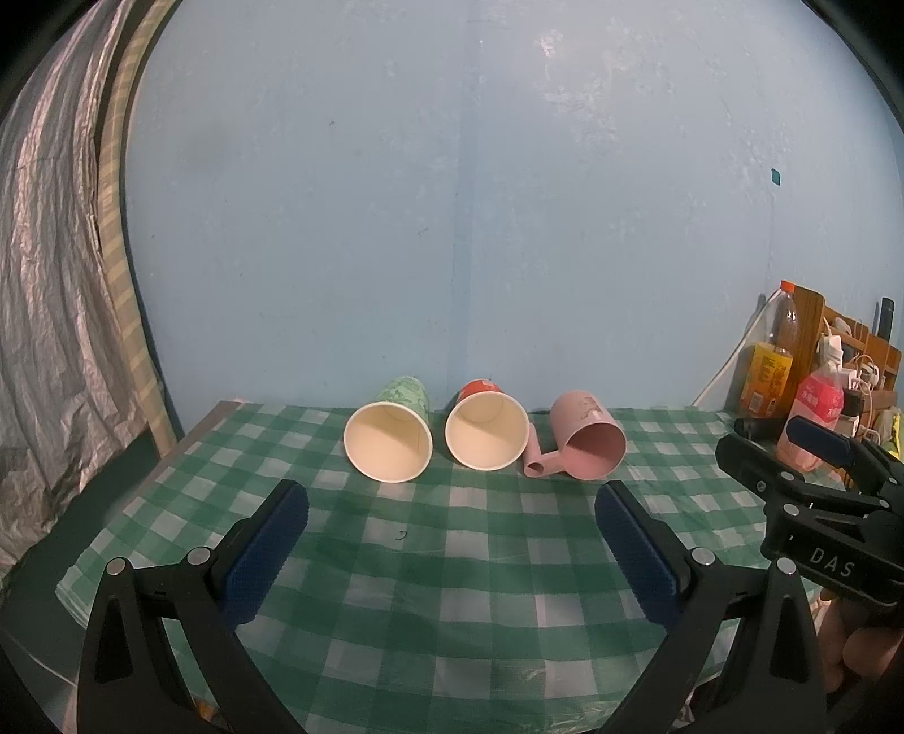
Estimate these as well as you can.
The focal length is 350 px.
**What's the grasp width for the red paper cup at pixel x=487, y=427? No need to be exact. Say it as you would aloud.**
three inches

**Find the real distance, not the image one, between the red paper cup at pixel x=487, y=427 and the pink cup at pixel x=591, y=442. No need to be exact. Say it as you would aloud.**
five inches

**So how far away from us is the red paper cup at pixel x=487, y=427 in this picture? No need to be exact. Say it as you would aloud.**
sixteen inches

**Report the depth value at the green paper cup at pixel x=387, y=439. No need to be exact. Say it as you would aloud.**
fifteen inches

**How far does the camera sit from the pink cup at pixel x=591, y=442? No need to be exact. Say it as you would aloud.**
fourteen inches

